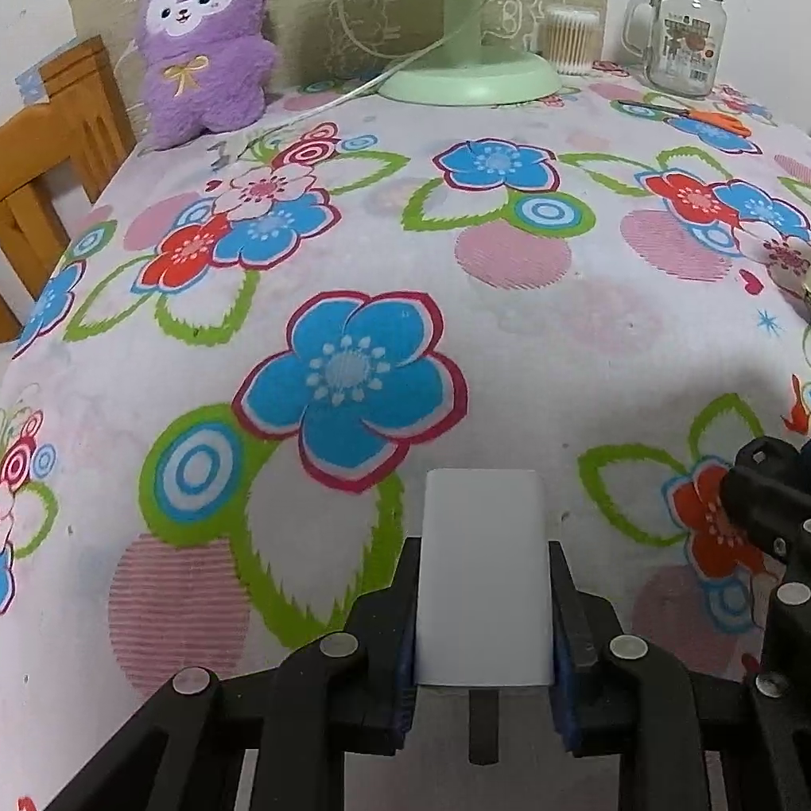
[request] Tell me how wide the white rectangular block is. Reply in plain English.
[reply] I'd put it at 1.0 inches.
[request] The purple plush toy or the white rectangular block: which one is farther away from the camera? Reply in plain English.
[reply] The purple plush toy, it's more distant.
[request] How far is the purple plush toy at pixel (208, 59) from the white rectangular block at pixel (482, 630)? Reply in plain English.
[reply] Close to 18.2 inches.
